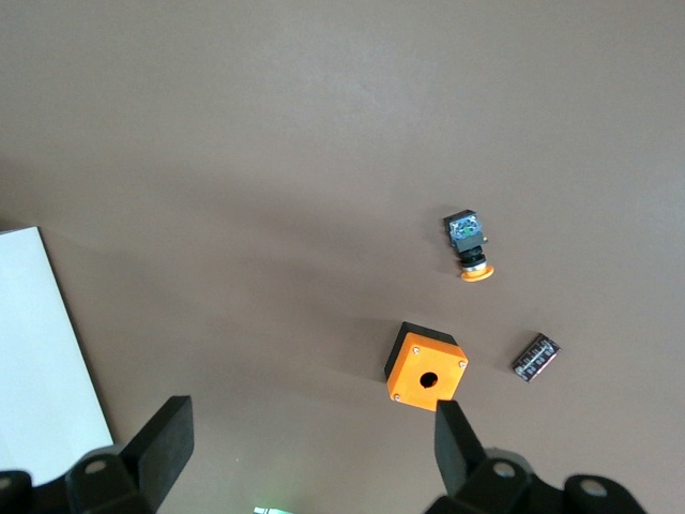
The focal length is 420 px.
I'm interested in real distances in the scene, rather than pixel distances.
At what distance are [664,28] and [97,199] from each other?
662mm

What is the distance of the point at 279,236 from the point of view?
499 millimetres

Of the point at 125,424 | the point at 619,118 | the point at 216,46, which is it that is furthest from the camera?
the point at 125,424

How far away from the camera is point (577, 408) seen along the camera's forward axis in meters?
0.585

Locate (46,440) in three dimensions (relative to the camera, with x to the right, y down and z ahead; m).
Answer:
(-0.335, 0.204, 0.460)

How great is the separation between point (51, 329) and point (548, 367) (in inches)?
25.05

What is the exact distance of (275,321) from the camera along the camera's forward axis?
0.531 m

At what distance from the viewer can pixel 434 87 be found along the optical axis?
0.457m

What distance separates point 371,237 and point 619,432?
47.2 centimetres

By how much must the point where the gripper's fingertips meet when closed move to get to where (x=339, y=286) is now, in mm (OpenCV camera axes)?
(4, -25, 357)

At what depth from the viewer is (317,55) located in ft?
1.457

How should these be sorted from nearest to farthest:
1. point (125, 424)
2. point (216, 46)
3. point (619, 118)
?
point (216, 46) < point (619, 118) < point (125, 424)

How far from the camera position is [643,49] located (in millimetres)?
453

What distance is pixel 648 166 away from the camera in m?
0.491

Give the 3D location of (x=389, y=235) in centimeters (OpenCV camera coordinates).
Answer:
(5.3, -2.9, 50.3)

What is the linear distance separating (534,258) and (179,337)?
0.464m

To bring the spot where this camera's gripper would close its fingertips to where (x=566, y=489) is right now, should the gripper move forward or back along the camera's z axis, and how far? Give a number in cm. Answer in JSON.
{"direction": "back", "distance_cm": 6.6}

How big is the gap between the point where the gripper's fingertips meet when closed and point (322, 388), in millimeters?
415

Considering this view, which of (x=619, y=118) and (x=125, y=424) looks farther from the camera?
(x=125, y=424)

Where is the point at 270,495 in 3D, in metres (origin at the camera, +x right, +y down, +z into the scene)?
(-0.111, 0.352, 0.612)

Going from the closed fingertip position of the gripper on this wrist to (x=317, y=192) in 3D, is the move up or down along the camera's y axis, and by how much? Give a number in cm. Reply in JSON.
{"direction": "up", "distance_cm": 13.7}

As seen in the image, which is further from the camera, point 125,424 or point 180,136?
point 125,424

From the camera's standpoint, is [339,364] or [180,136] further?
[339,364]

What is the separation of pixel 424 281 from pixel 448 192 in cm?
11.4

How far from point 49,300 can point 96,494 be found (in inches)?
19.32

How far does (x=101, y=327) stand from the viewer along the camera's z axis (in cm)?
52.6

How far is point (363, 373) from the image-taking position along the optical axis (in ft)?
1.828
